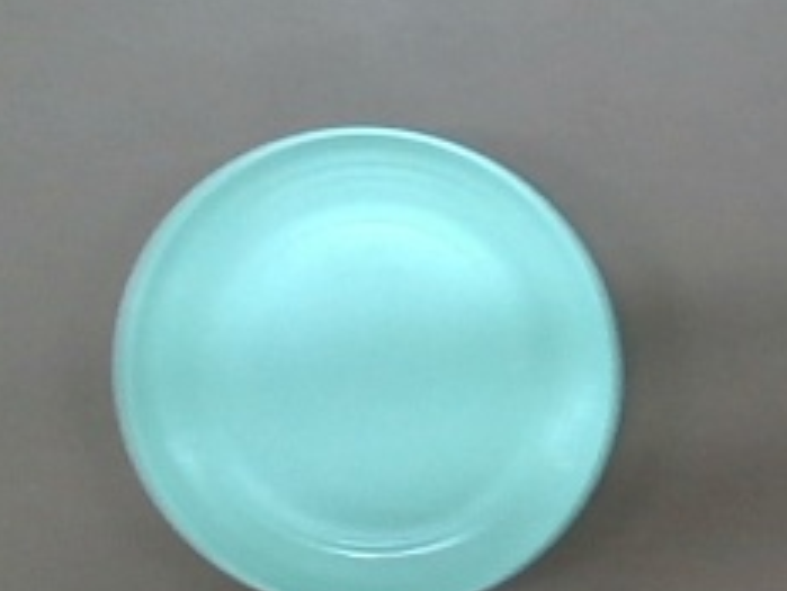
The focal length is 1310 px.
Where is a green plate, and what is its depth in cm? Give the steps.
Pixel: (363, 352)
Endpoints: (116, 371), (619, 371)
Apparent size = 619 − 116 = 503 px
Real size ≈ 20.0 cm
Distance = focal length × real size / apparent size = 1310 × 20.0 / 503 = 52.1 cm
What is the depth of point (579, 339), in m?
0.522
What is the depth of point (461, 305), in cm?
53.4
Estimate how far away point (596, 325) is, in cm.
51.9
